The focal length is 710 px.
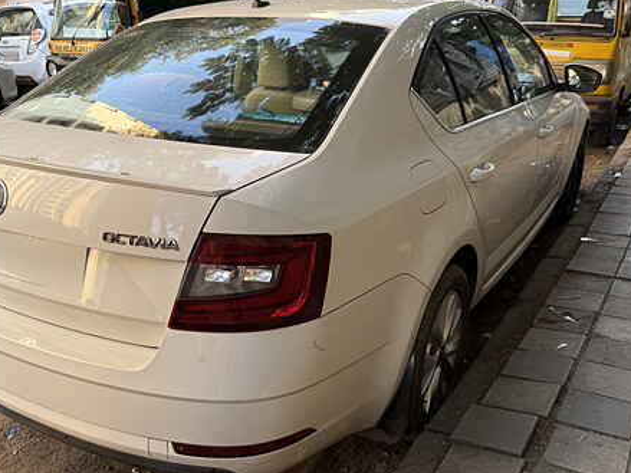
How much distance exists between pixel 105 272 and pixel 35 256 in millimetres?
272

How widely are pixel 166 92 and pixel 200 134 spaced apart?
40 cm

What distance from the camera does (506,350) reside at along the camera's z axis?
140 inches

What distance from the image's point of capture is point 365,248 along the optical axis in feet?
7.05

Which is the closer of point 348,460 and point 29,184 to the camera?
point 29,184

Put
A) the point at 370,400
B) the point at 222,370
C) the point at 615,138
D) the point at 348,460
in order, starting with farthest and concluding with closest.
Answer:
the point at 615,138, the point at 348,460, the point at 370,400, the point at 222,370

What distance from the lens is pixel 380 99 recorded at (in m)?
2.49

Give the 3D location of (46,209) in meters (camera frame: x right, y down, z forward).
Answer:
(-0.78, -0.08, 2.01)

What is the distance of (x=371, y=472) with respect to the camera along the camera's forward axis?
9.17 ft

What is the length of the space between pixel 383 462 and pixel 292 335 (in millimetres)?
1146

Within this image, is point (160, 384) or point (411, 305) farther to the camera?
point (411, 305)

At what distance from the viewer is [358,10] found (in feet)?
9.77

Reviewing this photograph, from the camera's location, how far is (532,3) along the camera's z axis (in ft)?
28.7

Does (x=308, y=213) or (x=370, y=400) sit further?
(x=370, y=400)

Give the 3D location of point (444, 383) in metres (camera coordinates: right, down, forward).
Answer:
(0.55, 0.62, 3.08)

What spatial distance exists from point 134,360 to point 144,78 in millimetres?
1271

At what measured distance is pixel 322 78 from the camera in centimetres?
257

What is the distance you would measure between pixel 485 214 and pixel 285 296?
142 cm

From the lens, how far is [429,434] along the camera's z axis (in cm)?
286

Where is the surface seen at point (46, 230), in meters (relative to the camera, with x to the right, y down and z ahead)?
(-0.78, -0.02, 2.01)

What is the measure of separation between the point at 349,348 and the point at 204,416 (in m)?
0.49

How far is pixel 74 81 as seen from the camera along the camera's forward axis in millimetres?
2944

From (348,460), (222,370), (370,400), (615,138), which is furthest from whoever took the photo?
(615,138)
